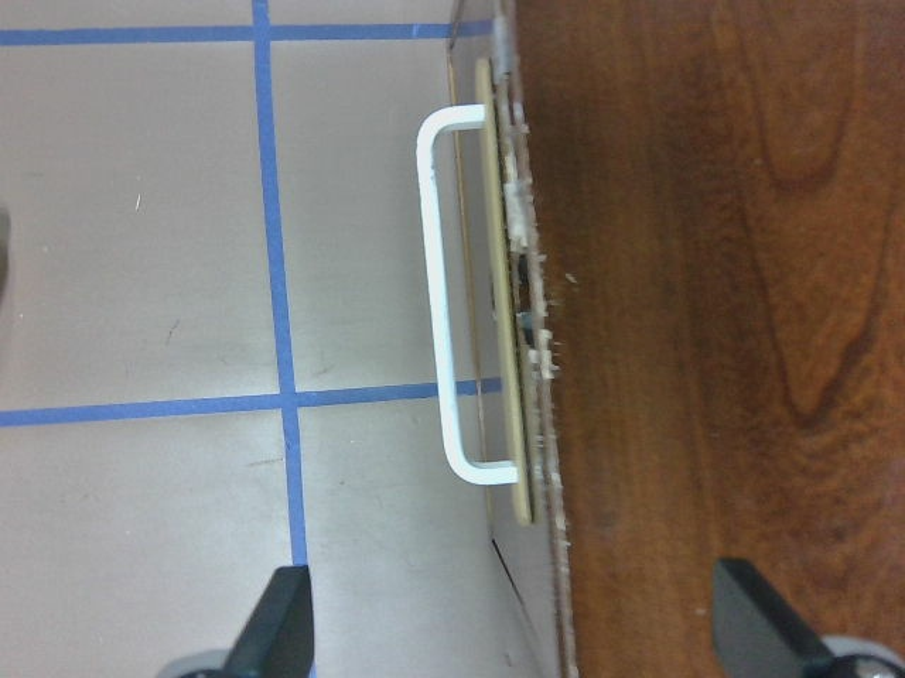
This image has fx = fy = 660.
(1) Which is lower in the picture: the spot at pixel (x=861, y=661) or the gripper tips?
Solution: The spot at pixel (x=861, y=661).
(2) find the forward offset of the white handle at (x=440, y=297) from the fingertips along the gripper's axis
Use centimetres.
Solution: ~13.5cm.
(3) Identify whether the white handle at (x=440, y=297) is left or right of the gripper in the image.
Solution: Left.
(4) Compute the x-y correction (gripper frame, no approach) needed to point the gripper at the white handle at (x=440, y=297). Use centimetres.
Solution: Left 2.0cm, up 6.2cm.
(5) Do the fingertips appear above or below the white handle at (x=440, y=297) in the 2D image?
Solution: Below.
